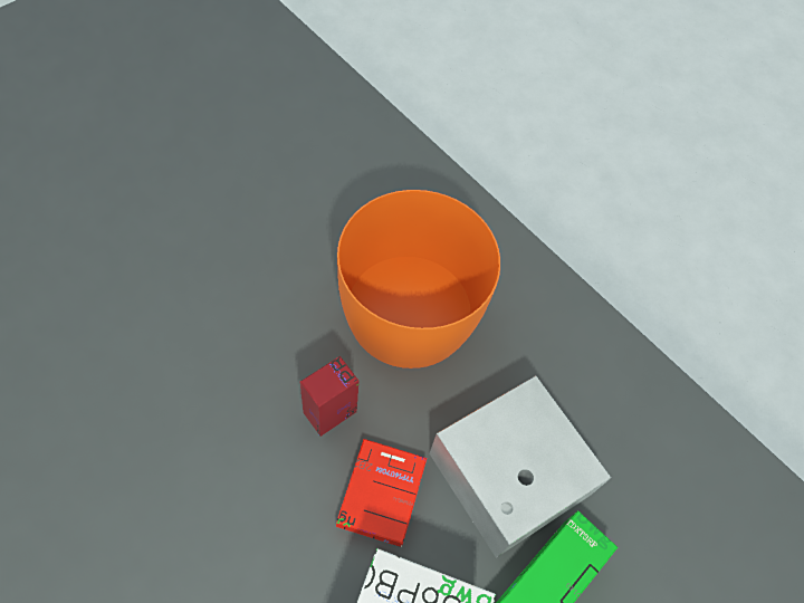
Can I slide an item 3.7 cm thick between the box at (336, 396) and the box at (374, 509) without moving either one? no
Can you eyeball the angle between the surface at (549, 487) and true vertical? 90°
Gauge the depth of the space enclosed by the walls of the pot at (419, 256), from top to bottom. 7.7 cm
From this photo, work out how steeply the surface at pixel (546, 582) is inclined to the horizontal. 0°
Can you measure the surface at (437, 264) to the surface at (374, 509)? 20.1 cm
